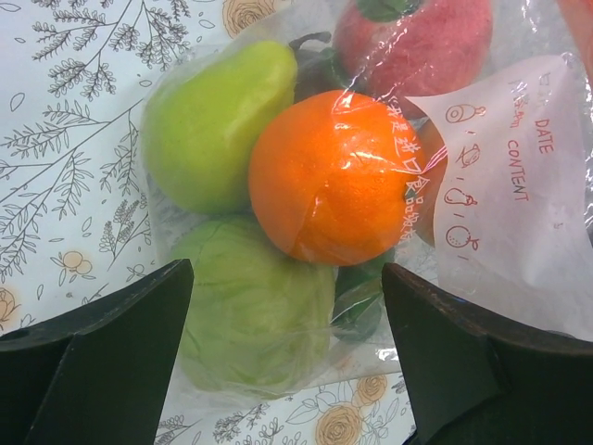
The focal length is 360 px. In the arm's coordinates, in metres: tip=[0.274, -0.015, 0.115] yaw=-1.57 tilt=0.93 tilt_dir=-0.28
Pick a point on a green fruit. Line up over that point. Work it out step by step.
Green fruit: pixel (202, 125)
Where the gripper would land: (274, 265)
Error right in the picture ≈ -0.031 m
Error up in the picture ≈ 0.063 m
Picture right, in the arm's axes = (cos(yaw), sin(yaw)) = (cos(-1.57), sin(-1.57)) = (0.001, -1.000)
Picture up, in the arm's axes = (-sin(yaw), cos(yaw)) = (1.000, 0.001)
Move = error right × picture right + error up × picture up = -0.031 × (0.001, -1.000) + 0.063 × (1.000, 0.001) = (0.063, 0.031) m
New position = tip + move = (0.274, -0.015) + (0.063, 0.031) = (0.337, 0.016) m
Length of the move = √(0.063² + 0.031²) = 0.070 m
Lined up before the move (within 0.02 m)? 0.070 ≥ 0.02, so no
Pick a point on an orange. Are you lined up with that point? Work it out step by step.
Orange: pixel (334, 159)
Where the gripper would land: (274, 265)
Error right in the picture ≈ 0.009 m
Error up in the picture ≈ 0.041 m
Picture right, in the arm's axes = (cos(yaw), sin(yaw)) = (cos(-1.57), sin(-1.57)) = (0.001, -1.000)
Picture up, in the arm's axes = (-sin(yaw), cos(yaw)) = (1.000, 0.001)
Move = error right × picture right + error up × picture up = 0.009 × (0.001, -1.000) + 0.041 × (1.000, 0.001) = (0.041, -0.009) m
New position = tip + move = (0.274, -0.015) + (0.041, -0.009) = (0.315, -0.024) m
Length of the move = √(0.041² + (-0.009)²) = 0.042 m
Lined up (within 0.02 m)? 0.042 ≥ 0.02, so no
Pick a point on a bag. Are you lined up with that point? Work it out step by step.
Bag: pixel (357, 136)
Where the gripper would land: (274, 265)
Error right in the picture ≈ 0.017 m
Error up in the picture ≈ 0.050 m
Picture right, in the arm's axes = (cos(yaw), sin(yaw)) = (cos(-1.57), sin(-1.57)) = (0.001, -1.000)
Picture up, in the arm's axes = (-sin(yaw), cos(yaw)) = (1.000, 0.001)
Move = error right × picture right + error up × picture up = 0.017 × (0.001, -1.000) + 0.050 × (1.000, 0.001) = (0.050, -0.017) m
New position = tip + move = (0.274, -0.015) + (0.050, -0.017) = (0.324, -0.032) m
Length of the move = √(0.050² + (-0.017)²) = 0.053 m
Lined up (within 0.02 m)? 0.053 ≥ 0.02, so no
